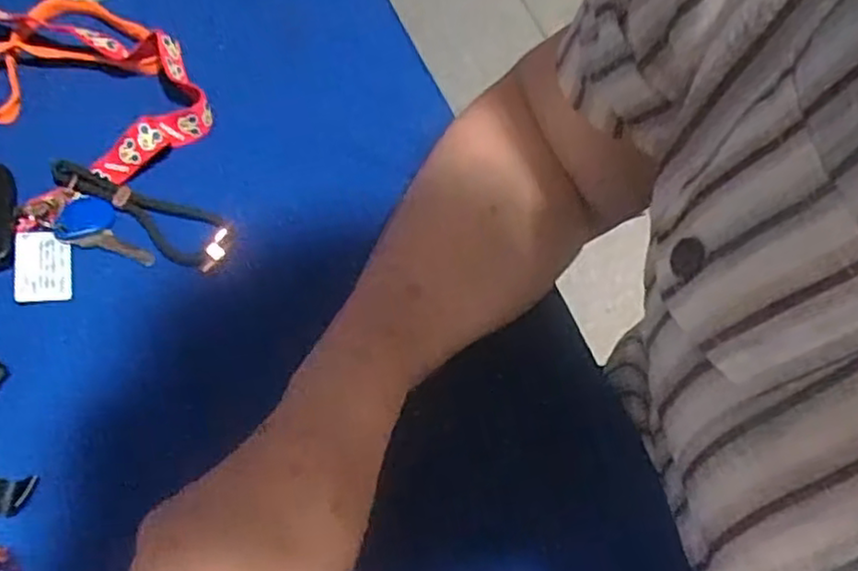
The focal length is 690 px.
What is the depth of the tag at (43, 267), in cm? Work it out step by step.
Edge pixels: (43, 231), (43, 303)
Actual span ≈ 4.2 cm
Span in pixels = 303 - 231 = 72 px
Distance = focal length × actual span / span in pixels = 690 × 4.2 / 72 = 40.2 cm
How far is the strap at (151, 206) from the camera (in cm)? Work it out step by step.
Edge pixels: (54, 182), (229, 247)
Actual span ≈ 11.4 cm
Span in pixels = √((229 - 54)² + (247 - 182)²) = 187 px
Distance = focal length × actual span / span in pixels = 690 × 11.4 / 187 = 42.1 cm
